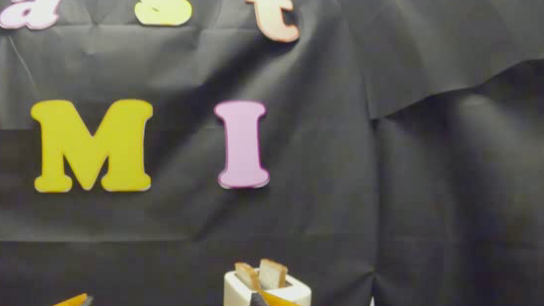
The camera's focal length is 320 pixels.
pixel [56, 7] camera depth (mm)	800
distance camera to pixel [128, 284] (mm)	807
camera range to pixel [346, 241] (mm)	997
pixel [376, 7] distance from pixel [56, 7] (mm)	1152
